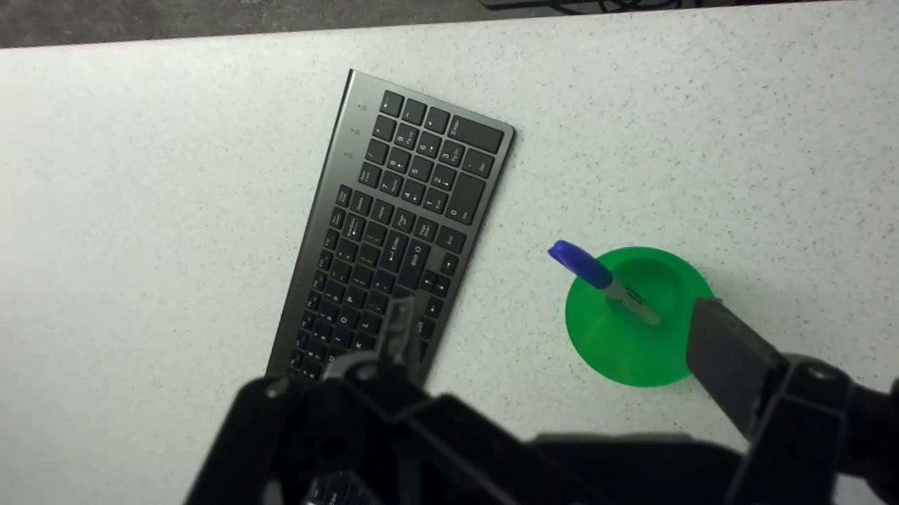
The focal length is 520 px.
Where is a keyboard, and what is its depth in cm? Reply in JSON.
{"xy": [416, 149], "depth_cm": 38.7}
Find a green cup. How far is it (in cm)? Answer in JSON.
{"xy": [635, 351], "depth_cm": 29.2}
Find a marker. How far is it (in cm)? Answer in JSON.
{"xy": [566, 253], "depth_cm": 25.3}
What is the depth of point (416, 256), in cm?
40.2
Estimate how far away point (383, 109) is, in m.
0.389
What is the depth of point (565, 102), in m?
0.357
